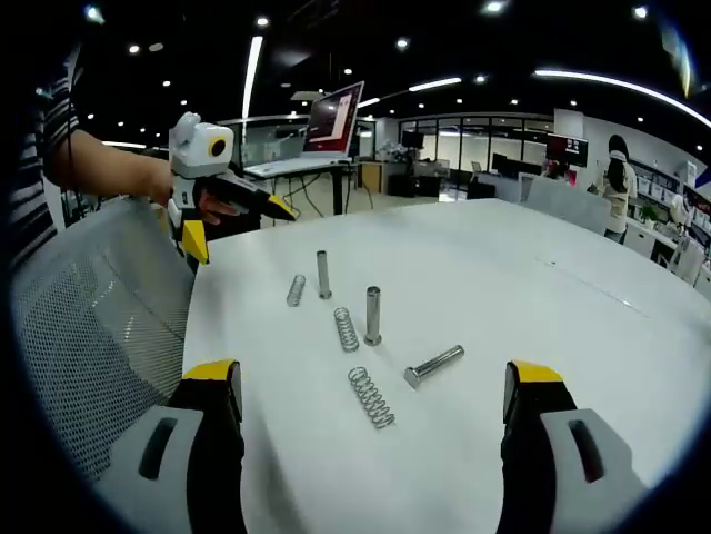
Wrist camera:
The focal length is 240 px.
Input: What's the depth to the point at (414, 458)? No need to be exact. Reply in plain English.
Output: 0.11m from the camera.
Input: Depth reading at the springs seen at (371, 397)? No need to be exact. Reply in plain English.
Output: Roughly 0.16m from the viewpoint.
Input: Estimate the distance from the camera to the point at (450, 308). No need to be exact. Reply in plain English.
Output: The camera is 0.26m from the point at (450, 308).
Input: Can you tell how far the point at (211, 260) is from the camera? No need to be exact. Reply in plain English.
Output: Roughly 0.39m.
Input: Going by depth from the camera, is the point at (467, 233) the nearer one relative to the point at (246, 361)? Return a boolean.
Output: False
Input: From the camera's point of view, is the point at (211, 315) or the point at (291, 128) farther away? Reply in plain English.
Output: Probably the point at (291, 128).
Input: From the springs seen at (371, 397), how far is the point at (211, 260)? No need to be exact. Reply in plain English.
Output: Around 0.39m, point to point.
